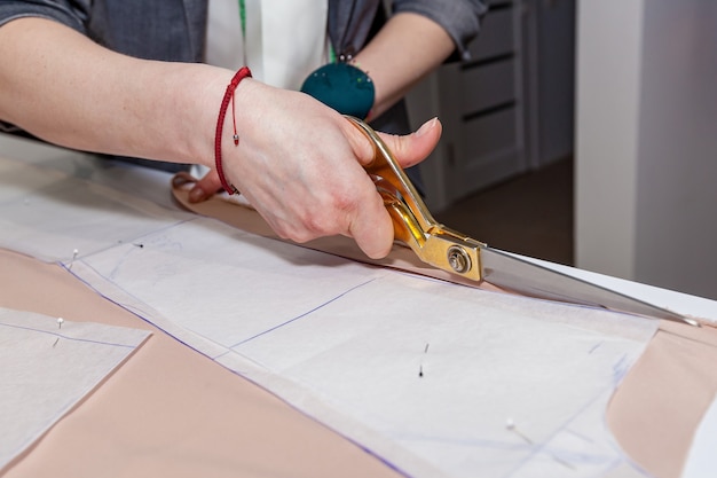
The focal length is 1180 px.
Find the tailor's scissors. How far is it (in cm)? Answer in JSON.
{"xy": [478, 253], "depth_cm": 60.0}
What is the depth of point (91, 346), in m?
0.581
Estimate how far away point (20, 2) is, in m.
0.711
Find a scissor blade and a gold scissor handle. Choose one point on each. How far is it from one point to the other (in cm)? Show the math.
Scissor blade: at (562, 285), depth ≈ 57.7 cm
Gold scissor handle: at (418, 216), depth ≈ 63.3 cm
Gap across the image ≈ 7.7 cm
Depth gap = 63.3 - 57.7 = 5.6 cm
Distance = sqrt(gap across the image^2 + depth gap^2) = sqrt(7.7^2 + 5.6^2) = 9.5 cm
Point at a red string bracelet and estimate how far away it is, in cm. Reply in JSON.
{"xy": [221, 126], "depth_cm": 63.6}
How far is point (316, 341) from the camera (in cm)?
56.8
